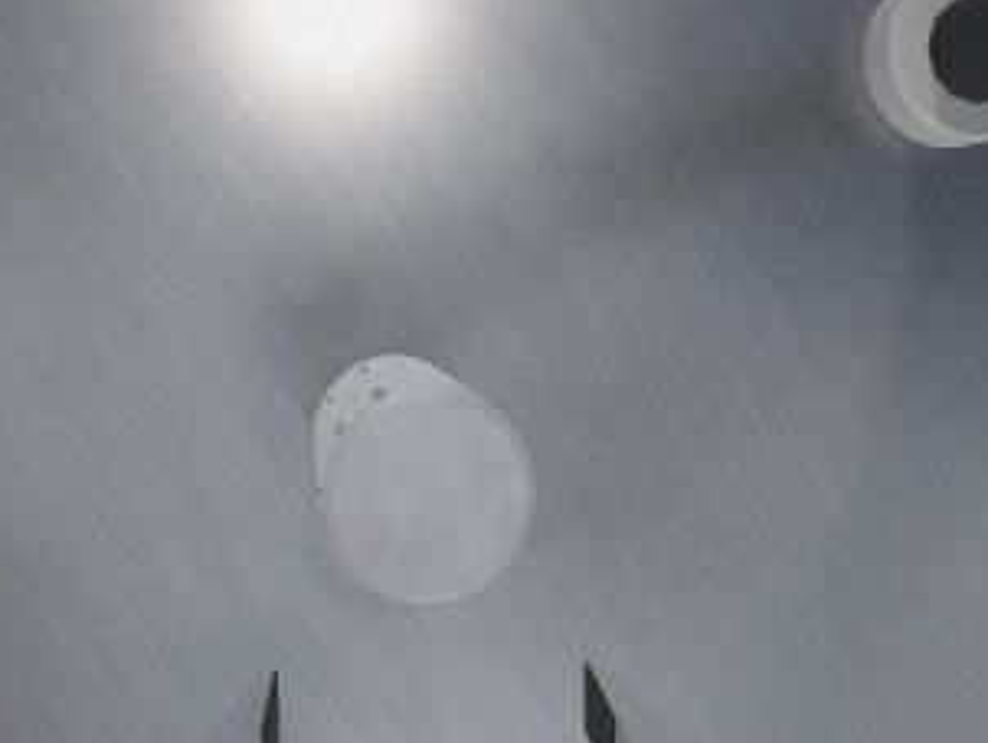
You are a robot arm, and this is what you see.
**Question:** What distance is point <181, 155> from the robot's fingertips?
**Answer:** about 26.5 cm

**Question:** Up or down in the image to point at the can at <420, 479>?
**Answer:** up

**Question:** Tell me how much farther the gripper must advance to line up with the can at <420, 479>.
**Answer:** about 10.0 cm

